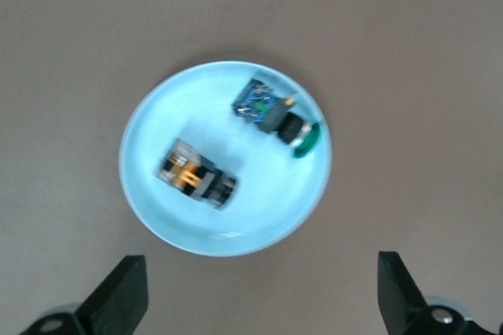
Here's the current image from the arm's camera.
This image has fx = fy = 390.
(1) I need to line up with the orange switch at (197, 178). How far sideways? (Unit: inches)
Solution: 2.6 inches to the left, roughly.
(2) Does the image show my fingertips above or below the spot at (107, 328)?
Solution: The fingertips appear above the spot at (107, 328) in the image.
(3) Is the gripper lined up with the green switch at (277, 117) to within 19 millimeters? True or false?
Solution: False
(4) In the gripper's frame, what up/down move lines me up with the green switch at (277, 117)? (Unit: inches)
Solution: Shift 1.7 inches up.
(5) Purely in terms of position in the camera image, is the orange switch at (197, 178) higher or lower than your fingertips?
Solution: The orange switch at (197, 178) is higher in the camera image.
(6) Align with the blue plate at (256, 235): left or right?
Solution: For the blue plate at (256, 235), it's left.
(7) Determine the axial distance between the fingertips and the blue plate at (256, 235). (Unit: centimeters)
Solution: 21.6 centimeters from the fingertips.
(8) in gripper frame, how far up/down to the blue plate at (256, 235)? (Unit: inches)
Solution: The gripper should go 3.1 inches down.
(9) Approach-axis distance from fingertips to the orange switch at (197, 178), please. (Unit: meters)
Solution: About 0.163 meters, forward only.
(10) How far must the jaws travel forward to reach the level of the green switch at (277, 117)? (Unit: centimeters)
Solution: Looks like 17.9 centimeters.
